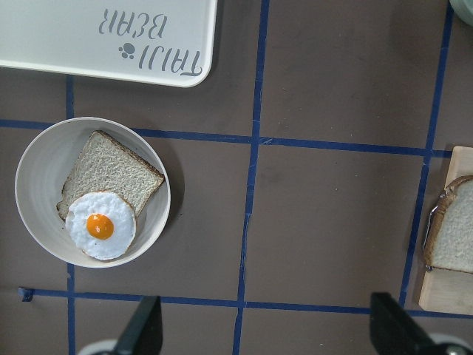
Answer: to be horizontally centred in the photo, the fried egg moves right.
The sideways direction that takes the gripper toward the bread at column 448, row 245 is right.
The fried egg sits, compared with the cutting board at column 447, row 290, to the left in the photo.
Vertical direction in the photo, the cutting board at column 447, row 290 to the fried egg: up.
